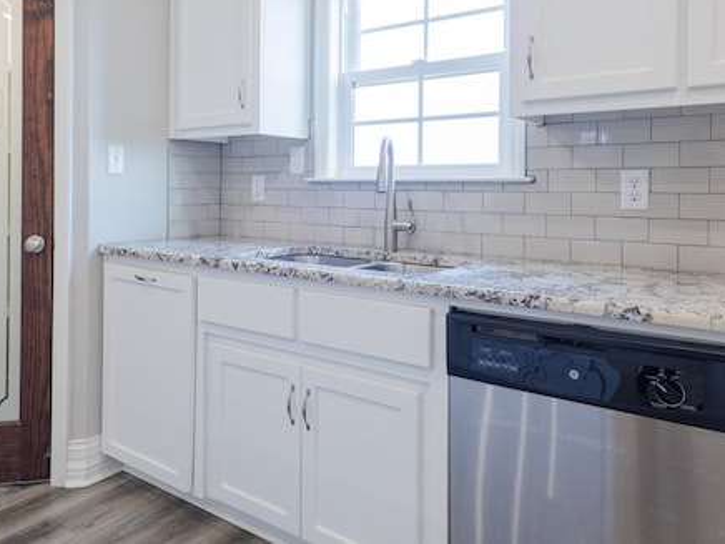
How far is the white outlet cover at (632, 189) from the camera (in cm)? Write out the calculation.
Edge pixels: (634, 169), (634, 210)
True size: about 12.9 cm
Apparent size = 210 - 169 = 41 px
Focal length: about 620 px
Distance from the camera = focal length * true size / apparent size = 620 * 12.9 / 41 = 195.1 cm
